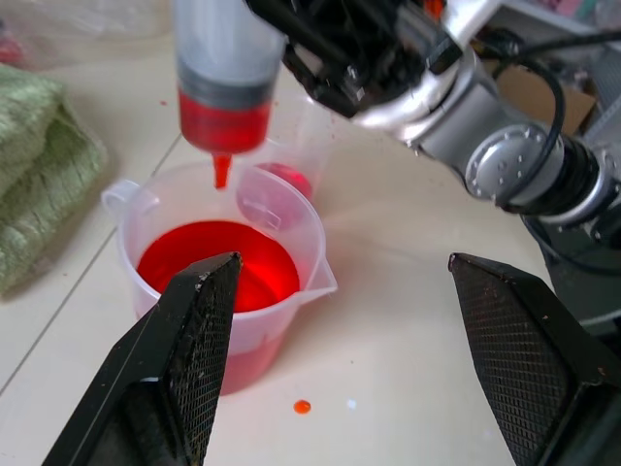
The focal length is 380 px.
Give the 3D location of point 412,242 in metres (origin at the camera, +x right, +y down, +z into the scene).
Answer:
(0.099, 0.006, 0.362)

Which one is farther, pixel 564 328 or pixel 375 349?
pixel 375 349

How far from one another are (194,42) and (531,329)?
5.31 inches

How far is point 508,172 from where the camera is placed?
0.763 feet

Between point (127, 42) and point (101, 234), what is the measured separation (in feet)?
1.00

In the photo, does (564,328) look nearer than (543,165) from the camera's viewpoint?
Yes

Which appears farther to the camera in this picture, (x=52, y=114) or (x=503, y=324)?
(x=52, y=114)

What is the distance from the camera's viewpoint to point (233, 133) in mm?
159

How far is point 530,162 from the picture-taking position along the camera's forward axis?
22.8cm

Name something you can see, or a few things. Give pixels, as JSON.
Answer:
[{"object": "smaller clear cup", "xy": [290, 179]}]

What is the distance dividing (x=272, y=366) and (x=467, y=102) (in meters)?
0.20

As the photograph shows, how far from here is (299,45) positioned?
133 mm

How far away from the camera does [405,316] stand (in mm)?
303

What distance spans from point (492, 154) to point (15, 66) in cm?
44.0

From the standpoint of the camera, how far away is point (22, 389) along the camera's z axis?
0.21 meters

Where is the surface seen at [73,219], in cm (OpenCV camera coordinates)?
(-17.6, -1.2, 28.6)

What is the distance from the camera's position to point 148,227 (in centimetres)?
20.6

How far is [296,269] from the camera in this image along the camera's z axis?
229 millimetres
